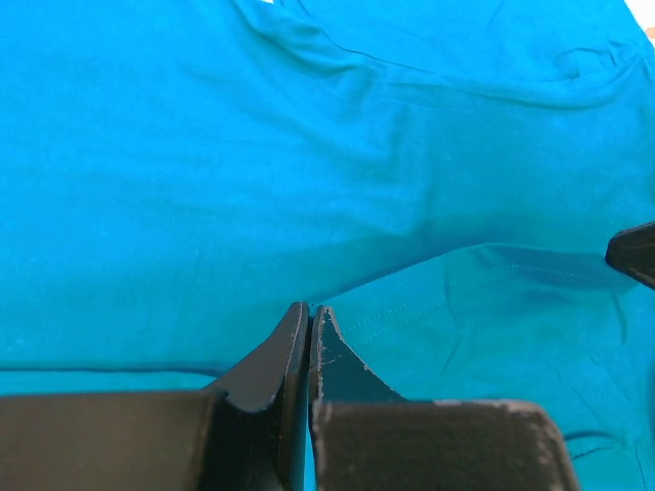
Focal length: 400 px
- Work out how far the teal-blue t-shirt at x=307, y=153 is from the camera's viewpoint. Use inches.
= 8.2
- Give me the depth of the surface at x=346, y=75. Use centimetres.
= 21.0
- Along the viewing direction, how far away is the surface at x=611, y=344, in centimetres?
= 22.7
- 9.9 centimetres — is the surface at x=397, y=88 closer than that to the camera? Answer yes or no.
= no
